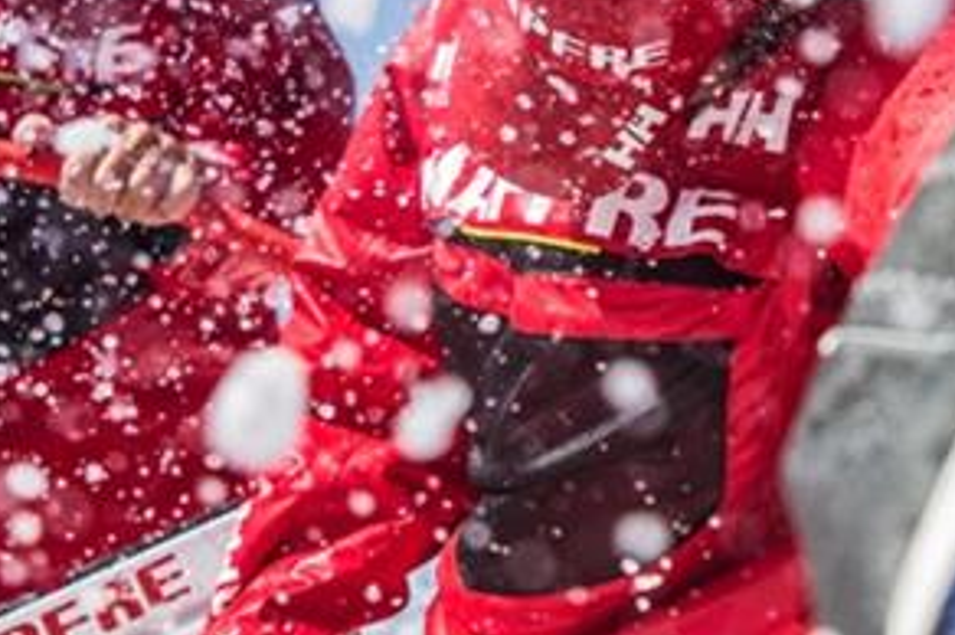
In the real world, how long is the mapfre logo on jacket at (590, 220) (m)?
0.27 metres
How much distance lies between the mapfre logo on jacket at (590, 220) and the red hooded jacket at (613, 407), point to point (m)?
0.15 metres
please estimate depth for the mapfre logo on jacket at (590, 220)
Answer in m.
1.82 metres
